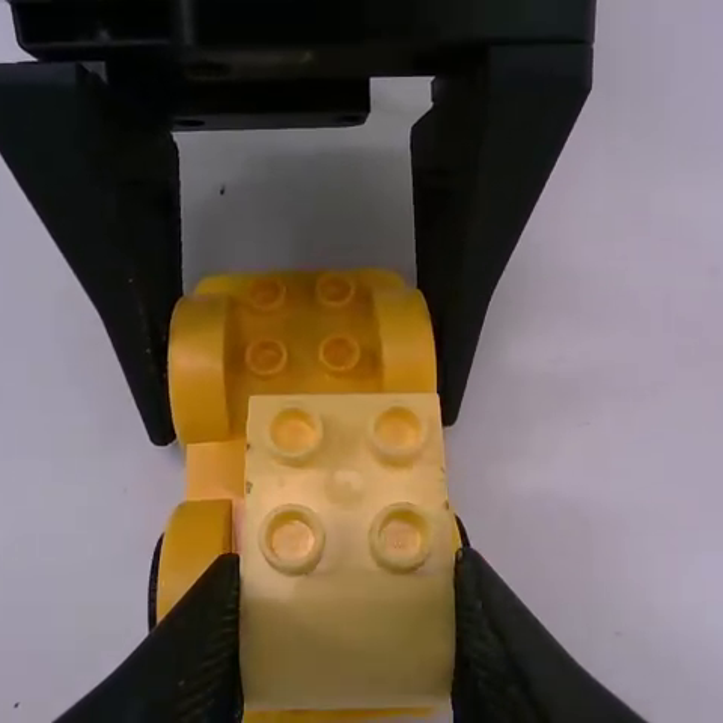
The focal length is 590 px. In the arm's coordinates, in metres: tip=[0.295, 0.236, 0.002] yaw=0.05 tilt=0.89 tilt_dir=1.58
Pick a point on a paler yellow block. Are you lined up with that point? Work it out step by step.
Paler yellow block: pixel (348, 546)
Where the gripper would land, going straight down: (346, 584)
Error right in the image ~ 0.000 m
Error up in the image ~ 0.005 m
Image right, in the arm's axes = (cos(yaw), sin(yaw)) = (cos(0.05), sin(0.05)) = (0.999, 0.050)
Image up, in the arm's axes = (-sin(yaw), cos(yaw)) = (-0.050, 0.999)
Move = error right * image right + error up * image up = 0.000 * (0.999, 0.050) + 0.005 * (-0.050, 0.999) = (0.000, 0.005) m
Goal = tip + move = (0.295, 0.236) + (0.000, 0.005) = (0.295, 0.241) m
Distance to move = sqrt(0.000**2 + 0.005**2) = 0.005 m
Lined up (within 0.02 m)? 0.005 < 0.02, so yes
